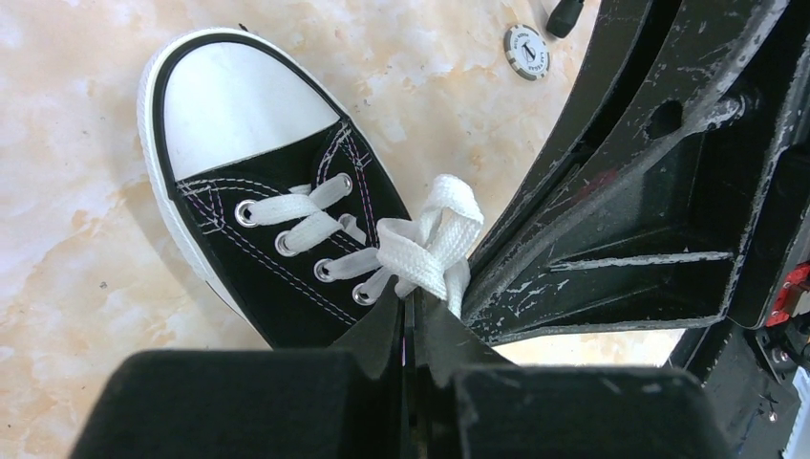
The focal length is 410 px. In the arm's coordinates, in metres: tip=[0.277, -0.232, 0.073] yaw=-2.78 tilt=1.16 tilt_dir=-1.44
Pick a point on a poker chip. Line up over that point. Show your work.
Poker chip: at (524, 43)
Going straight down, the gripper lands at: (412, 283)
Offset right in the picture ≈ 0.114 m
Offset up in the picture ≈ 0.176 m
Picture right, in the arm's axes = (cos(yaw), sin(yaw)) = (cos(-2.78), sin(-2.78)) = (-0.935, -0.354)
Picture up, in the arm's axes = (-sin(yaw), cos(yaw)) = (0.354, -0.935)
Move = offset right × picture right + offset up × picture up = 0.114 × (-0.935, -0.354) + 0.176 × (0.354, -0.935) = (-0.044, -0.205) m
Goal = tip + move = (0.277, -0.232) + (-0.044, -0.205) = (0.233, -0.437) m
Length of the move = √((-0.044)² + (-0.205)²) = 0.210 m
Lined up to begin with (within 0.02 m)? 0.210 ≥ 0.02, so no
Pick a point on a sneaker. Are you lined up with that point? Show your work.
Sneaker: at (274, 188)
Going straight down, the gripper lands at: (412, 283)
Offset right in the picture ≈ -0.048 m
Offset up in the picture ≈ 0.032 m
Picture right, in the arm's axes = (cos(yaw), sin(yaw)) = (cos(-2.78), sin(-2.78)) = (-0.935, -0.354)
Picture up, in the arm's axes = (-sin(yaw), cos(yaw)) = (0.354, -0.935)
Move = offset right × picture right + offset up × picture up = -0.048 × (-0.935, -0.354) + 0.032 × (0.354, -0.935) = (0.056, -0.013) m
Goal = tip + move = (0.277, -0.232) + (0.056, -0.013) = (0.333, -0.245) m
Length of the move = √(0.056² + (-0.013)²) = 0.057 m
Lined up (within 0.02 m)? 0.057 ≥ 0.02, so no
